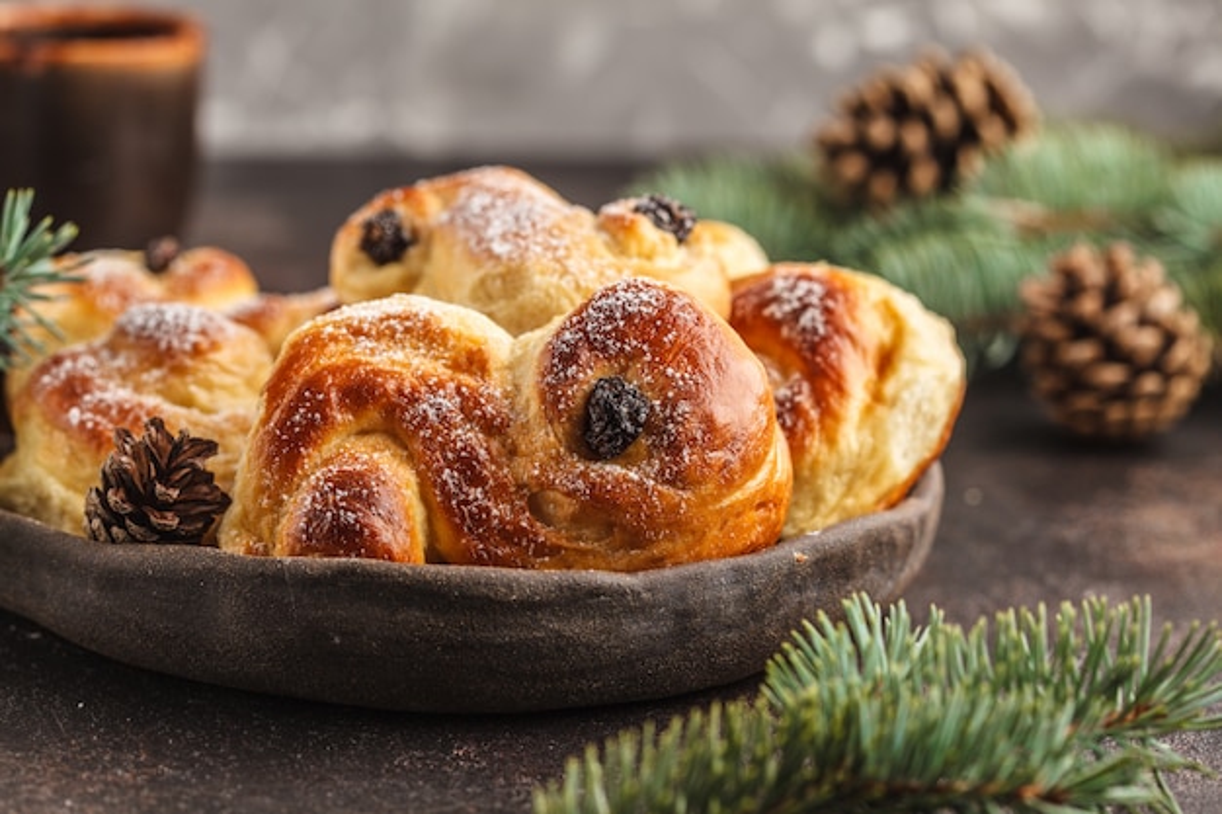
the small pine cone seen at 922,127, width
Approx. 3.6 cm
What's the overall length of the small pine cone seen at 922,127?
Approx. 6.1 cm
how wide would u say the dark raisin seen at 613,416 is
Approx. 1.0 cm
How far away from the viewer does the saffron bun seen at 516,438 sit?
Approx. 42.4 cm
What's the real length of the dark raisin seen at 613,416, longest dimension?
Approx. 1.4 cm
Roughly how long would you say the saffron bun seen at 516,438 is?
Approx. 8.9 cm
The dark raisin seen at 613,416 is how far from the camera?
Approx. 41.7 cm
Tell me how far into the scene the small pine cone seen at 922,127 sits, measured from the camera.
Approx. 70.9 cm
